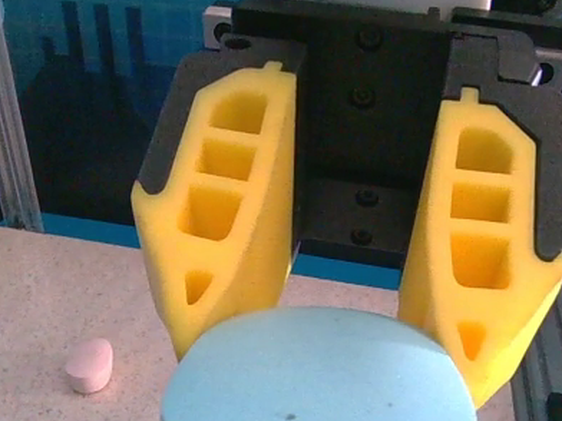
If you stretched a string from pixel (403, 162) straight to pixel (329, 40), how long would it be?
around 1.5 in
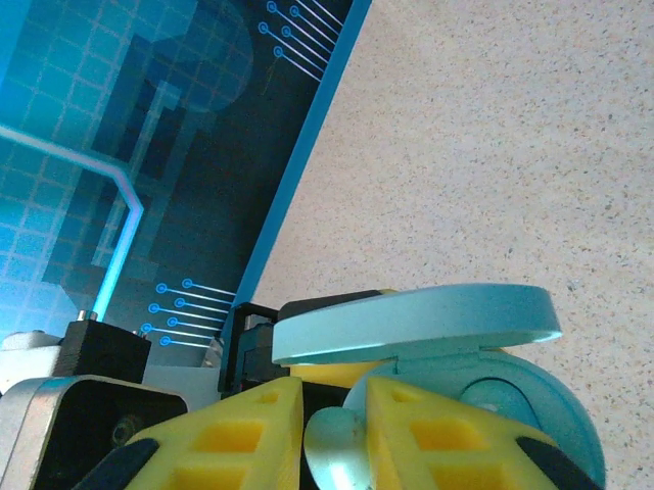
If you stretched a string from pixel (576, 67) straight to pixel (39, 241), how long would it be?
around 27.3 in
